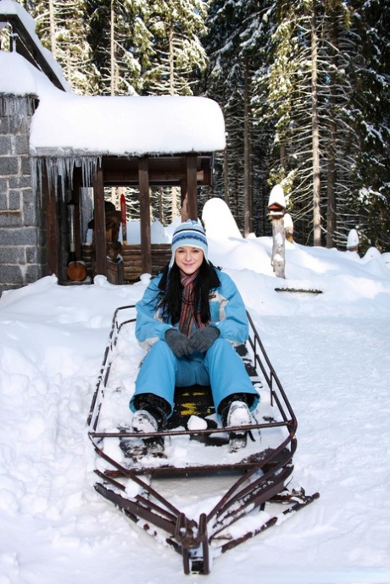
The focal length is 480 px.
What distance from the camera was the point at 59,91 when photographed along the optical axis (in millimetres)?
8352

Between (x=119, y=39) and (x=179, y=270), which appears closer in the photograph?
(x=179, y=270)

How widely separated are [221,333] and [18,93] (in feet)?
21.1

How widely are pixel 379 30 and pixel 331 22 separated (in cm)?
192

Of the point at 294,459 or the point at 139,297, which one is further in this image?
the point at 139,297

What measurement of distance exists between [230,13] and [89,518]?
80.5 ft

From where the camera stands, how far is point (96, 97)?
8289 mm

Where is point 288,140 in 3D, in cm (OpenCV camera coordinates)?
(373, -602, 1927)

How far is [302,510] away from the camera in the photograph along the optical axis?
2.41m

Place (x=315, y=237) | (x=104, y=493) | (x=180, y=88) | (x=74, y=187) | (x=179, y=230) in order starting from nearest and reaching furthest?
(x=104, y=493), (x=179, y=230), (x=74, y=187), (x=315, y=237), (x=180, y=88)

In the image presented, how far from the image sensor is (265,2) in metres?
21.5

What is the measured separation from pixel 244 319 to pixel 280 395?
966 millimetres

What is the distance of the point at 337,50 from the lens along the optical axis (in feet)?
59.1

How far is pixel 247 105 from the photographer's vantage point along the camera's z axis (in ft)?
76.8

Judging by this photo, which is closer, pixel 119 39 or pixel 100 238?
pixel 100 238

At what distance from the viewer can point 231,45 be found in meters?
22.8

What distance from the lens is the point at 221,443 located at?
108 inches

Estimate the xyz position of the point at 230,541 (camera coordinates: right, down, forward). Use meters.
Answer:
(0.15, 1.10, 2.12)

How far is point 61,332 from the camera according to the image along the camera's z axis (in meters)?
5.06

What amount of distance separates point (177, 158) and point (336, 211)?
1278cm

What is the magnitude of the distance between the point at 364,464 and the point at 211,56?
81.1 ft

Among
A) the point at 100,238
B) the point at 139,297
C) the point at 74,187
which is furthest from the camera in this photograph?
the point at 74,187

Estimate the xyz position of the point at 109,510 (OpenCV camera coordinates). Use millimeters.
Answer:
(-428, 1101, 2434)
